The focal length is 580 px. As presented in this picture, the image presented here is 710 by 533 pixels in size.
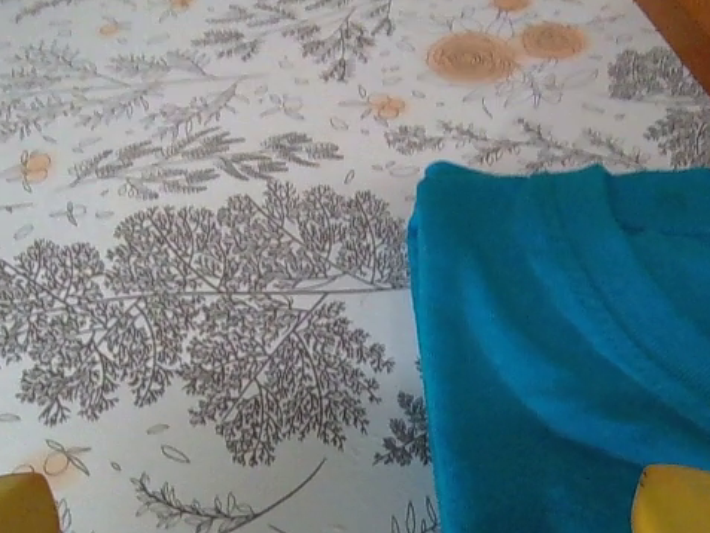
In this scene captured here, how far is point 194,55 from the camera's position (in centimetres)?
27.5

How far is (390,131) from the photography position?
23.8 cm

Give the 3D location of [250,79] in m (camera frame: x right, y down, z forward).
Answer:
(-0.047, -0.084, 0.262)

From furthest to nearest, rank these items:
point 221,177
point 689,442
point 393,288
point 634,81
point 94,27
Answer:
point 94,27, point 634,81, point 221,177, point 393,288, point 689,442

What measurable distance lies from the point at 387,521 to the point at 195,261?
0.348 feet

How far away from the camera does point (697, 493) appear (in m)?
0.080

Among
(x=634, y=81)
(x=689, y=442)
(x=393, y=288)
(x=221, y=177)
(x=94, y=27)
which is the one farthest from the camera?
(x=94, y=27)

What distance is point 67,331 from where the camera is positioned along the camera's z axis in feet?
0.598

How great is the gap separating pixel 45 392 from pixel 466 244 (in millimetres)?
136

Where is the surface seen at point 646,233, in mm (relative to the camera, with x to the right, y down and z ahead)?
(96, -11, 194)

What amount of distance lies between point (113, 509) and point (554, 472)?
11.4cm

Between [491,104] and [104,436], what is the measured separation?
0.637 ft

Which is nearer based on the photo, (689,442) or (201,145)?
(689,442)

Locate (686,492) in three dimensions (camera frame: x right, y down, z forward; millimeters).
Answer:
(47, 32, 81)

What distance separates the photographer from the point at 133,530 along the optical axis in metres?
0.146

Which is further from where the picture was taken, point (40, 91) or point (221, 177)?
point (40, 91)

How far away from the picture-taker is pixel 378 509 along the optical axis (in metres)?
0.149

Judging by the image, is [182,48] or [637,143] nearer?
[637,143]

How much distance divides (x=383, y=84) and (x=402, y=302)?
0.380 feet

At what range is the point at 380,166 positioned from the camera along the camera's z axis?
227 millimetres

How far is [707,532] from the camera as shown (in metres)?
0.077

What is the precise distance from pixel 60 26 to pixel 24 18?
2.3 cm

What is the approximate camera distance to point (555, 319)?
0.171 metres
